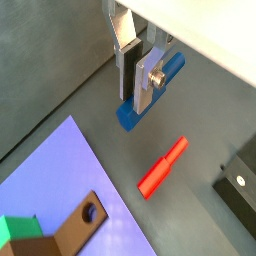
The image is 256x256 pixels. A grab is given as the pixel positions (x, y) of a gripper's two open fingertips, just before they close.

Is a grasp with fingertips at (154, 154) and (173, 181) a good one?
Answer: Yes

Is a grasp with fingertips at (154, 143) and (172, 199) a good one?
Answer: Yes

